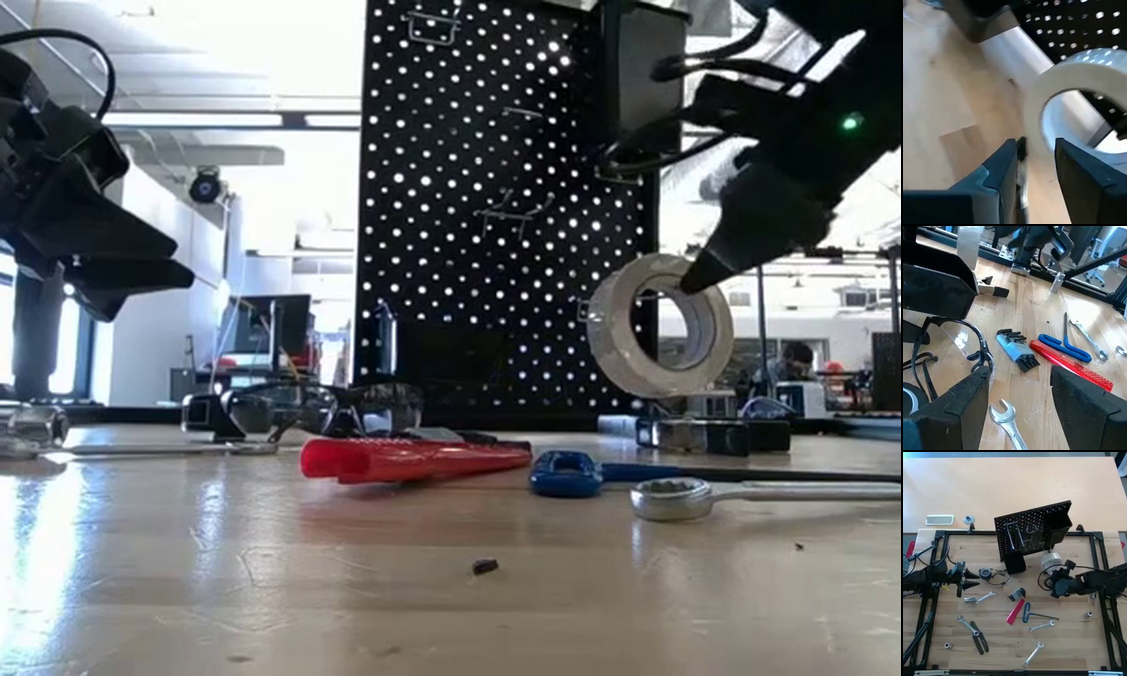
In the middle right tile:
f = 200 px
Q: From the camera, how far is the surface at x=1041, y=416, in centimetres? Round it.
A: about 24 centimetres
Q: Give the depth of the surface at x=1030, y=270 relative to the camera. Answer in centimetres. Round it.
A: about 68 centimetres
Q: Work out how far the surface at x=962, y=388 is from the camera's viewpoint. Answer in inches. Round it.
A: about 3 inches
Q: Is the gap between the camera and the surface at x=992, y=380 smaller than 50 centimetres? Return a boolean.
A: true
